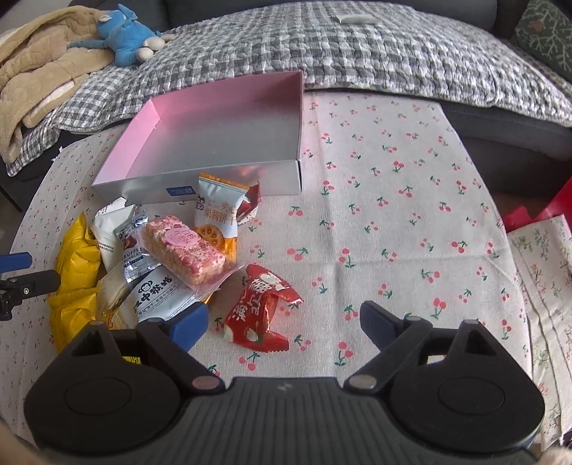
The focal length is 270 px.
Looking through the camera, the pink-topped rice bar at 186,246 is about 7.6 in away.
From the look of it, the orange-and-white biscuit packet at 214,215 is 8.2 in from the camera.
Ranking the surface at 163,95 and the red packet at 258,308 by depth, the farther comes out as the surface at 163,95.
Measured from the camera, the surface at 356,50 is 12.6 in away.
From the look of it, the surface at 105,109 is 16.6 in from the camera.
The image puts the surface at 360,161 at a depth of 10.9 in.
